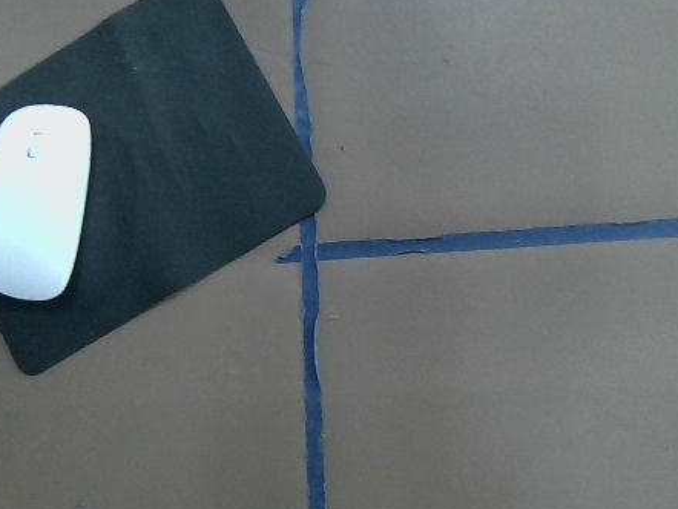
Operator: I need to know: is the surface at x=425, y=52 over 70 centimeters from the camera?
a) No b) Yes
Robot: a
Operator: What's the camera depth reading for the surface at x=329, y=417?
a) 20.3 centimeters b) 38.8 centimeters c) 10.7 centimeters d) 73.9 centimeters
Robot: b
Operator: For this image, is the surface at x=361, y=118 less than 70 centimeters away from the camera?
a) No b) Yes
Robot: b
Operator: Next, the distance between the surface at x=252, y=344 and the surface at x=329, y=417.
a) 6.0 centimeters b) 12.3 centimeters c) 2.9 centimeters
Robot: a
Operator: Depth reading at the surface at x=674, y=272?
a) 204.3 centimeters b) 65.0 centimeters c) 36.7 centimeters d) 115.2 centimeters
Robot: c
